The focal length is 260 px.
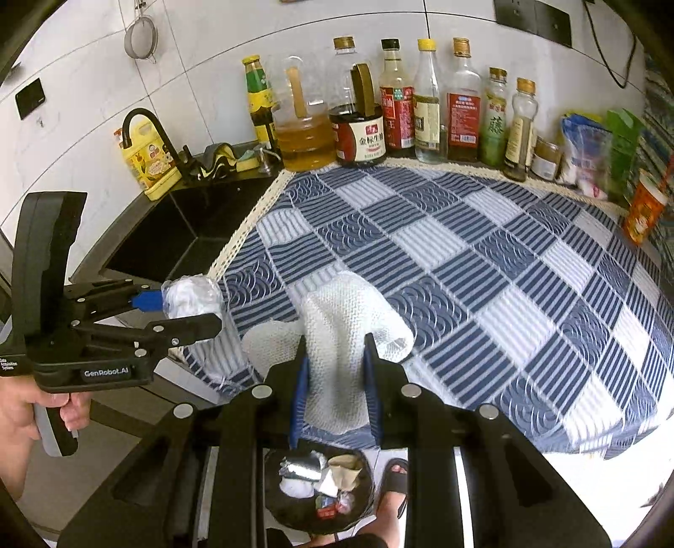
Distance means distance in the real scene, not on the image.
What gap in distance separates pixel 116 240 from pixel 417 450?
30.24 inches

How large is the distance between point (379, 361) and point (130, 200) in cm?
82.9

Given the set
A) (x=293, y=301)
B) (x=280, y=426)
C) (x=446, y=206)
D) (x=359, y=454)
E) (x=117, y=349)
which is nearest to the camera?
(x=280, y=426)

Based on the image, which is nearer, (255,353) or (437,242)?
(255,353)

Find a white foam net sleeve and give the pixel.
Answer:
(346, 332)

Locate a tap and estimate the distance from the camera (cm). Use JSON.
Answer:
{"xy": [164, 138], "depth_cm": 49.9}

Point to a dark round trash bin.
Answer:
(274, 501)

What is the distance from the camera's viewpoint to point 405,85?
1.150 ft

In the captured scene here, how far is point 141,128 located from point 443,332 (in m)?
0.858

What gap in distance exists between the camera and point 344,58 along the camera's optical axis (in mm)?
320

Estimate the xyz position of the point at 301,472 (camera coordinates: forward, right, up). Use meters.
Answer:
(0.461, -0.072, -0.432)

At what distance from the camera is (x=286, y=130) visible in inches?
16.75

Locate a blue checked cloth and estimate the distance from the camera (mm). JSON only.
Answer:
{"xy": [463, 261], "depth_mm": 282}

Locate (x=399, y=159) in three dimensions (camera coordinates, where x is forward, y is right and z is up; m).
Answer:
(0.462, 0.129, 0.238)

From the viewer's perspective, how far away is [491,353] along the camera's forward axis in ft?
0.681

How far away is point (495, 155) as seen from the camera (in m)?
0.391

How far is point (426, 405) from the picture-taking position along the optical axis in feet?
0.221

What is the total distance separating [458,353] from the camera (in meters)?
0.216

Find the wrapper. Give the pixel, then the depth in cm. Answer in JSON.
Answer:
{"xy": [192, 295], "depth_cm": 16.6}

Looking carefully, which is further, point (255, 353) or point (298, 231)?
point (298, 231)

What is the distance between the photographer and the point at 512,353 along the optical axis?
0.202m

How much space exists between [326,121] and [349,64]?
127mm
